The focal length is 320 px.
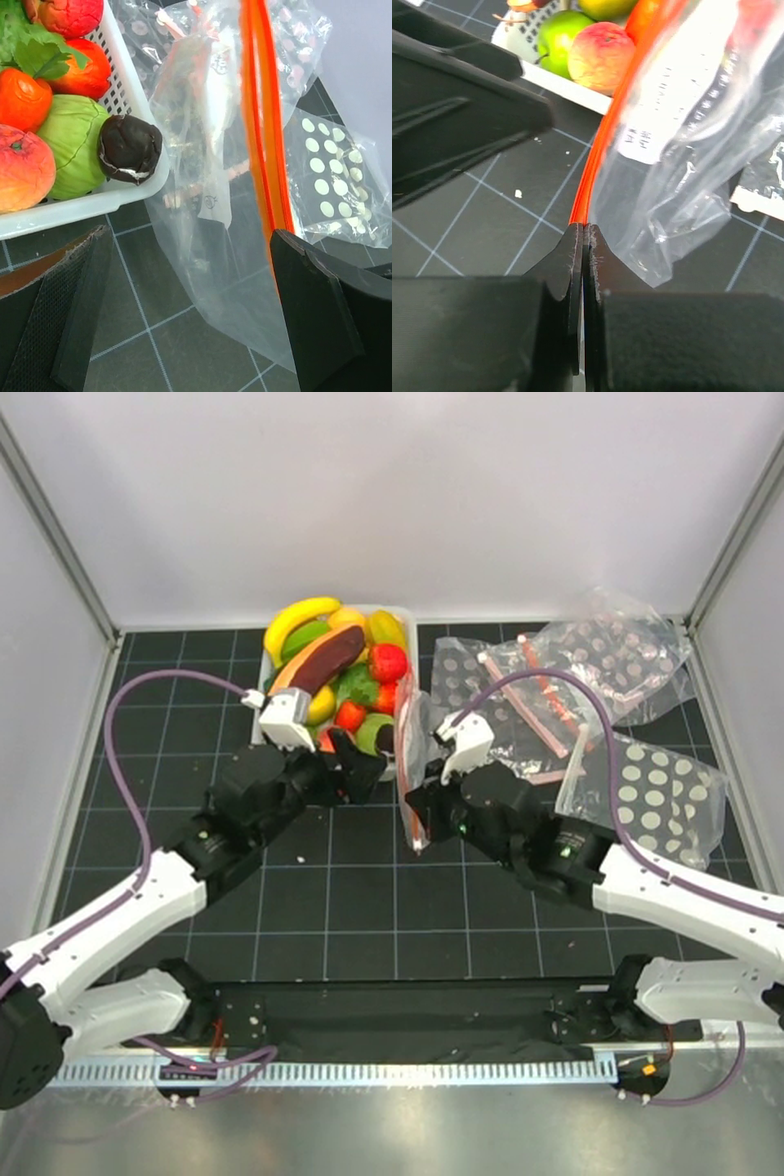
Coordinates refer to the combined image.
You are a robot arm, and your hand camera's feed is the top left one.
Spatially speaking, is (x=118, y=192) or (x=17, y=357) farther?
(x=118, y=192)

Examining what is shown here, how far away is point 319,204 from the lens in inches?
21.29

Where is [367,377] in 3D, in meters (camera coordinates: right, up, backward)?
(0.039, -0.041, -0.072)

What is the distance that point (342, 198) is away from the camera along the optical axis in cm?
57.3

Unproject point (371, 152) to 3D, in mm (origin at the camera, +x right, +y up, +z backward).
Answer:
(355, 88, -640)

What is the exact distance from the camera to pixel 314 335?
0.096m

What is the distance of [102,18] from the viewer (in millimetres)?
332

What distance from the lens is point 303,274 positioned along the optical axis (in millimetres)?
106

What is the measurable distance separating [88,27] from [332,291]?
31.9cm

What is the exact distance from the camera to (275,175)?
166 mm

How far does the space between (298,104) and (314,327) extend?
602 millimetres

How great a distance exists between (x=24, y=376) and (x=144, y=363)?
281mm

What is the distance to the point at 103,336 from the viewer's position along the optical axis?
12.39 inches

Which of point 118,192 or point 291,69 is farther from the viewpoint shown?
point 291,69

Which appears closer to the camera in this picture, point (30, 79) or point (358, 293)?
point (358, 293)

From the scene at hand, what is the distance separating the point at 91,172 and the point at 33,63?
3.75 inches

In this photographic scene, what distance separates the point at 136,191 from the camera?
27.2 cm
